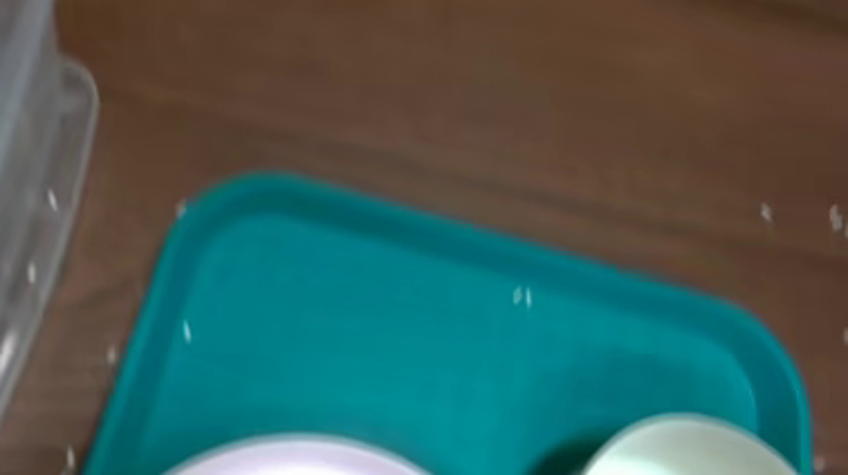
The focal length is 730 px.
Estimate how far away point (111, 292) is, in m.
0.312
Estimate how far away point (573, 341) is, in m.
0.342
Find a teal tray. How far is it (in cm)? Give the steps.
Position in the image: (353, 319)
Edges: (109, 406), (785, 355)
Span in the image = √((785 − 109)² + (406 − 355)²) = 678 px
Physical span ≈ 30.6 cm
Depth = focal length × physical span / span in the image = 730 × 30.6 / 678 = 32.9 cm
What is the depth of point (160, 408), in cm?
29.7
